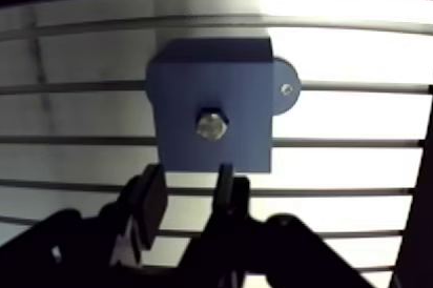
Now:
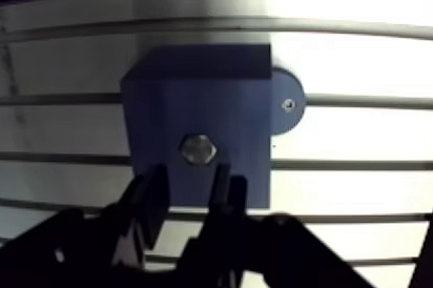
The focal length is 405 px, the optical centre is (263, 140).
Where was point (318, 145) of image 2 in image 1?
[312, 125]
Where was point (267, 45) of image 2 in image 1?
[267, 39]
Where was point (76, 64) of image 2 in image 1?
[101, 55]
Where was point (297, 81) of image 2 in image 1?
[293, 69]
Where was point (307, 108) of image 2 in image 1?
[302, 92]
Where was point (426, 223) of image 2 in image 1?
[409, 197]
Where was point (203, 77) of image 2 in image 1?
[217, 61]
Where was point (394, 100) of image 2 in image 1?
[377, 85]
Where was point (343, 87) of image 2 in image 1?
[332, 74]
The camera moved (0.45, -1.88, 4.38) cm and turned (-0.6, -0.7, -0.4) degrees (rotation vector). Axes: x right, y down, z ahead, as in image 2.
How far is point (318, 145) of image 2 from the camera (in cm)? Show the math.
Match in image 1: (312, 125)
Lens distortion: small
With the camera's turn undone = (312, 125) rotated by (0.6, 0.7, 0.4) degrees = (317, 121)
Parallax in y = 121 - 145 = -24 px
Pixels from centre = 121 - 140 = -19 px
Depth = (focal length * move down - pixels from centre * move ahead) / parallax = (405 * (-1.88) - (-19) * 4.38) / (-24) = (-761.4 - (-83.22)) / (-24) = -678.18 / (-24) = 28.3 cm
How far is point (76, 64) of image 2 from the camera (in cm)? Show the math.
Match in image 1: (101, 55)
Lens distortion: too large to triangulate
Estimated depth ~ 25.3 cm
